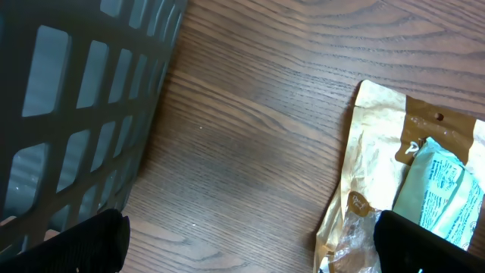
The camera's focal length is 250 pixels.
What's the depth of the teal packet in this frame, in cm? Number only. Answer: 19.3
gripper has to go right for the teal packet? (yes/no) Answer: Yes
